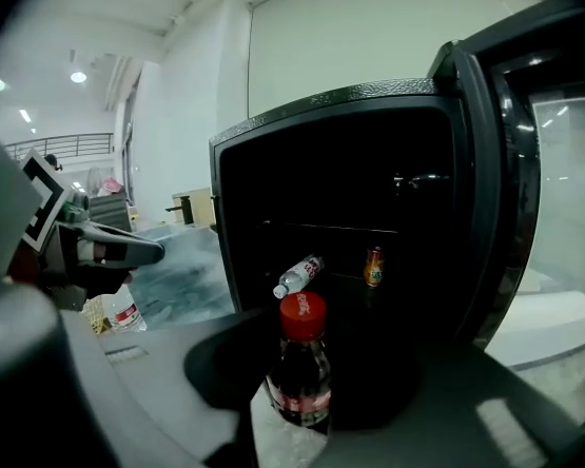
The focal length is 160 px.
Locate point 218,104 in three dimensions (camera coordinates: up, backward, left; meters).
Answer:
(0.699, -0.690, 0.414)

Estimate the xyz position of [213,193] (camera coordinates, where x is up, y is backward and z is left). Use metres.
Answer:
(0.075, -0.278, 0.148)

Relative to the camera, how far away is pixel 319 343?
0.285ft

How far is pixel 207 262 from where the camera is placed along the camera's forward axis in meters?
0.777

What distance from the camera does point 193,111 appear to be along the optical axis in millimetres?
786

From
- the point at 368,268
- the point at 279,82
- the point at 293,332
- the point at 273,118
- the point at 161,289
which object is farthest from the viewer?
the point at 279,82

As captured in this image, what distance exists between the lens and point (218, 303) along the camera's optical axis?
0.848 m

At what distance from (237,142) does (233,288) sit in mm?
278

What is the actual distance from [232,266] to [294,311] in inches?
9.42

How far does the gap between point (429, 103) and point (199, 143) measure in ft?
3.530

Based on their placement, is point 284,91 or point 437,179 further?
point 284,91

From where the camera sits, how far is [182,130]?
88.2 centimetres

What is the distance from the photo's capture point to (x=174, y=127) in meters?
0.935

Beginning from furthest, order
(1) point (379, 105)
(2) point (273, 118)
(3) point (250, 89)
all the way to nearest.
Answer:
(3) point (250, 89), (2) point (273, 118), (1) point (379, 105)

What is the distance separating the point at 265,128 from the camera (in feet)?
0.618

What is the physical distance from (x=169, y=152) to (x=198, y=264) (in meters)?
1.017

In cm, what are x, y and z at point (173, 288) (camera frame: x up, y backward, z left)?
(-24.6, -62.1, 54.2)

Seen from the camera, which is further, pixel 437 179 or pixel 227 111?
pixel 227 111

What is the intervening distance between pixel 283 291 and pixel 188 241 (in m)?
0.566

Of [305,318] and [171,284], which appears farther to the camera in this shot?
[171,284]

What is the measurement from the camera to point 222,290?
0.872m

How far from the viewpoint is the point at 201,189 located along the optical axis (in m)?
0.873

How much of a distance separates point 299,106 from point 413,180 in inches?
6.21
